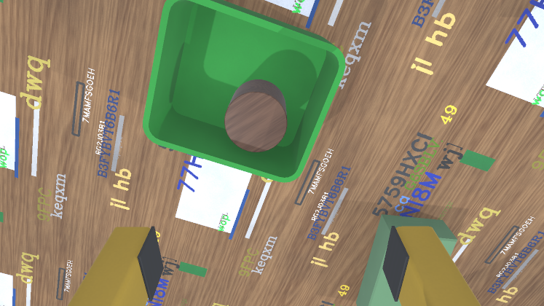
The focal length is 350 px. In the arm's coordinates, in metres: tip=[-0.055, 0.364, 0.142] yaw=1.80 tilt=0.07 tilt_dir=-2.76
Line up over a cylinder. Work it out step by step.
Cylinder: at (256, 116)
Where the gripper would land: (274, 140)
Error right in the picture ≈ -0.011 m
Error up in the picture ≈ 0.016 m
Picture right, in the arm's axes = (cos(yaw), sin(yaw)) = (cos(1.80), sin(1.80)) = (-0.227, 0.974)
Picture up, in the arm's axes = (-sin(yaw), cos(yaw)) = (-0.974, -0.227)
Move = error right × picture right + error up × picture up = -0.011 × (-0.227, 0.974) + 0.016 × (-0.974, -0.227) = (-0.013, -0.014) m
Target = tip + move = (-0.055, 0.364) + (-0.013, -0.014) = (-0.068, 0.350) m
Distance to move = √((-0.013)² + (-0.014)²) = 0.019 m
Lined up before moving (within 0.02 m)? 0.019 < 0.02, so yes
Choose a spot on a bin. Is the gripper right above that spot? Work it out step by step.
Bin: at (223, 63)
Where the gripper would land: (274, 140)
Error right in the picture ≈ -0.035 m
Error up in the picture ≈ 0.043 m
Picture right, in the arm's axes = (cos(yaw), sin(yaw)) = (cos(1.80), sin(1.80)) = (-0.227, 0.974)
Picture up, in the arm's axes = (-sin(yaw), cos(yaw)) = (-0.974, -0.227)
Move = error right × picture right + error up × picture up = -0.035 × (-0.227, 0.974) + 0.043 × (-0.974, -0.227) = (-0.034, -0.044) m
Target = tip + move = (-0.055, 0.364) + (-0.034, -0.044) = (-0.089, 0.320) m
Distance to move = √((-0.034)² + (-0.044)²) = 0.056 m
Lined up (within 0.02 m)? 0.056 ≥ 0.02, so no
